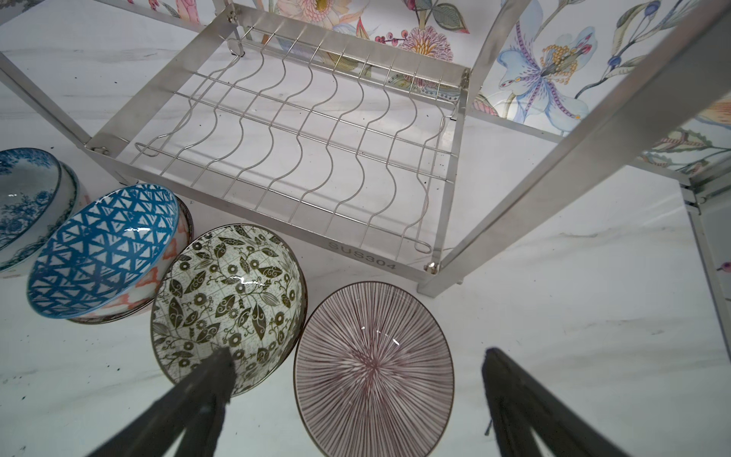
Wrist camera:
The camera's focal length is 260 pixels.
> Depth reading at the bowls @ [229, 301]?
Around 23.7 cm.
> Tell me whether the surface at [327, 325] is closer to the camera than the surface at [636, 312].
Yes.
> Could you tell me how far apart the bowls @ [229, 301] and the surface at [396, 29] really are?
Around 42.3 cm.
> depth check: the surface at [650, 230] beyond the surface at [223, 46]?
No.
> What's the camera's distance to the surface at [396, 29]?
Around 39.8 cm.
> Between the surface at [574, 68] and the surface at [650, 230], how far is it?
Around 22.7 cm.
